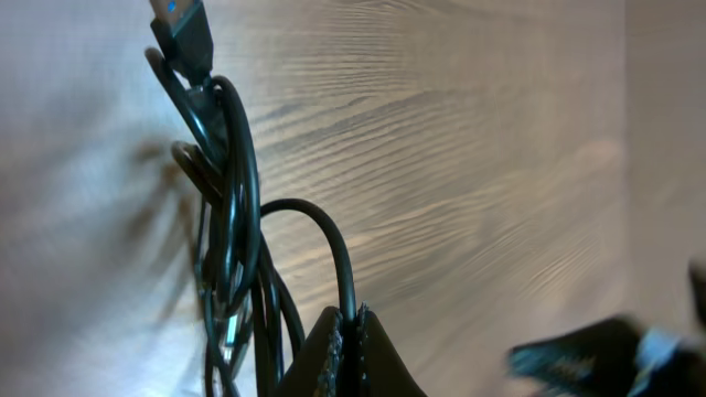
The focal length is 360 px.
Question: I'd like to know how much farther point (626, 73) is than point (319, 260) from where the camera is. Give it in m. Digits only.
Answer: 0.408

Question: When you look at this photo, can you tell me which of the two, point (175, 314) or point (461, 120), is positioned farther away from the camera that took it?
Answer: point (461, 120)

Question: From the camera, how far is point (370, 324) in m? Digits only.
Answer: 0.081

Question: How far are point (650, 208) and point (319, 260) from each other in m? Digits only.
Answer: 0.774

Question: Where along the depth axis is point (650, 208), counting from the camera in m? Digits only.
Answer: 0.735

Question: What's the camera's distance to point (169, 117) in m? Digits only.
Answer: 0.232

